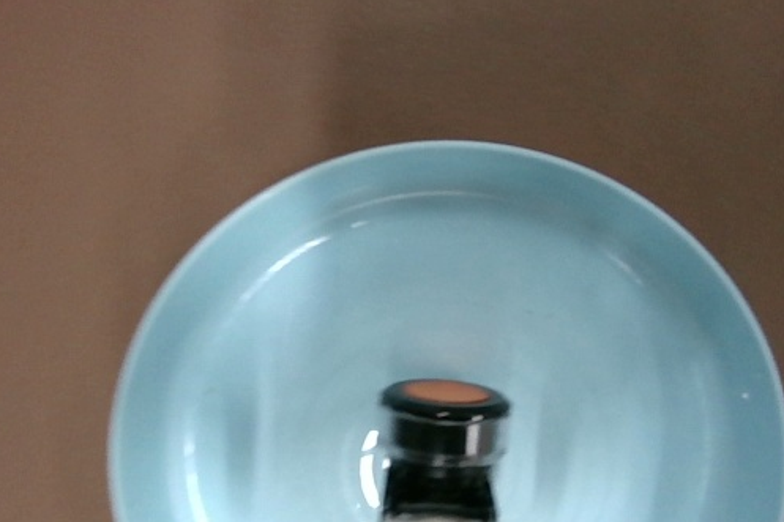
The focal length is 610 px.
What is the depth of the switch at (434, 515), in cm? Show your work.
Actual size ≈ 2.8 cm
Endpoints: (383, 514), (495, 517)
Size in pixels = sqrt((495 - 383)^2 + (517 - 514)^2) = 112 px
Depth = focal length * actual size / size in pixels = 610 * 2.8 / 112 = 15.2 cm
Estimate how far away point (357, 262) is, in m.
0.17
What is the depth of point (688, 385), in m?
0.17
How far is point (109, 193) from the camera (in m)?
0.18
